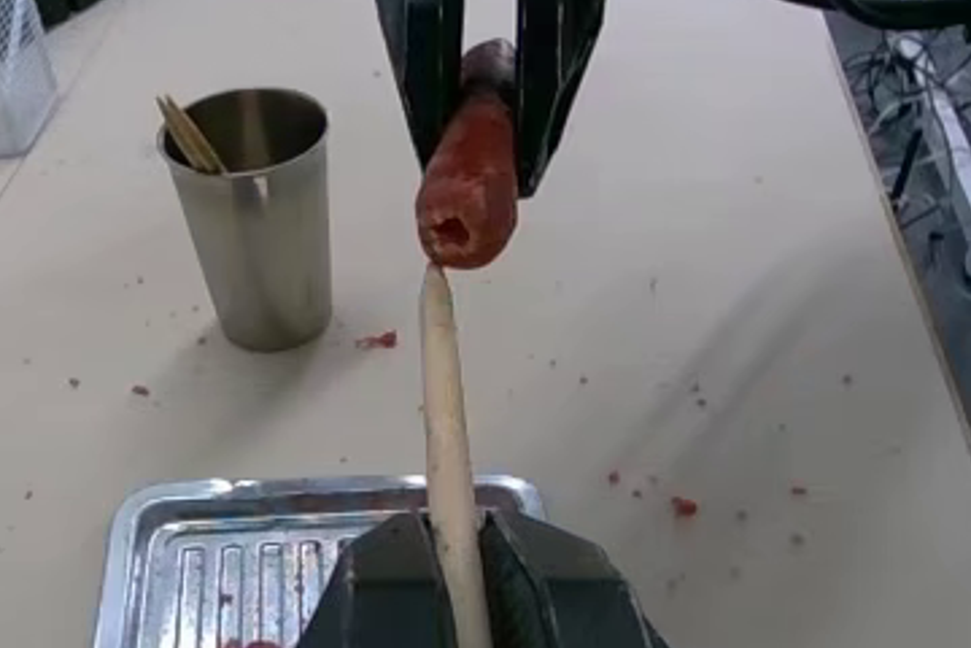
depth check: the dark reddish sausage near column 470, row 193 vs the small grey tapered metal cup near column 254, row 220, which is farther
The small grey tapered metal cup.
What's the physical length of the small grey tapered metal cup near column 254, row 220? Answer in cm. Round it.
About 9 centimeters.
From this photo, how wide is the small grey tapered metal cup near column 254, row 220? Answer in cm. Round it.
About 5 centimeters.
